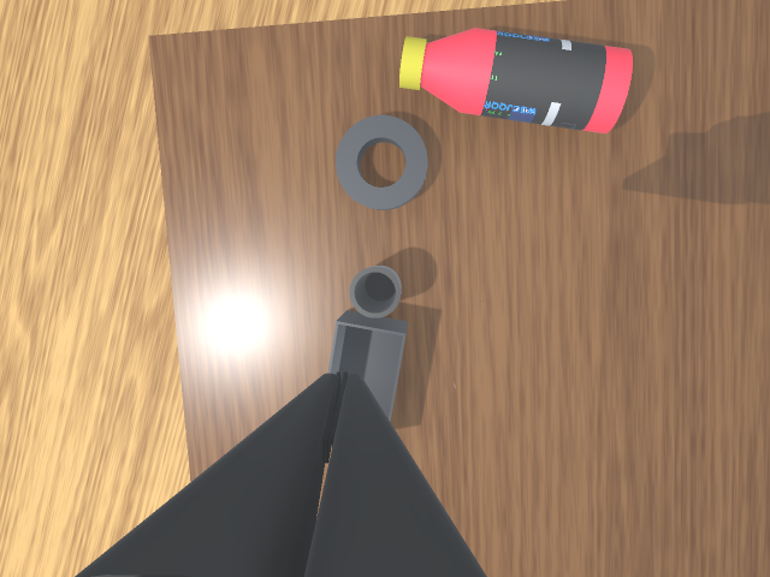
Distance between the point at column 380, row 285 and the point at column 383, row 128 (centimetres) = 10.5 cm
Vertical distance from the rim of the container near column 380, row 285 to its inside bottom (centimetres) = 4.4 cm
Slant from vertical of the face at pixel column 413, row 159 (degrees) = 90°
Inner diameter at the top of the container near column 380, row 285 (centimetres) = 2.6 cm
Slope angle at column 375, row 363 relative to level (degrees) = 0°
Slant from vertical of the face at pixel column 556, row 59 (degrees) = 74°
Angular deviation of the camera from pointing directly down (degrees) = 7°
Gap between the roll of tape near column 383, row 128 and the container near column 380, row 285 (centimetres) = 3.7 cm
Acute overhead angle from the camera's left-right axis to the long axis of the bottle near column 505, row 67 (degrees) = 9°
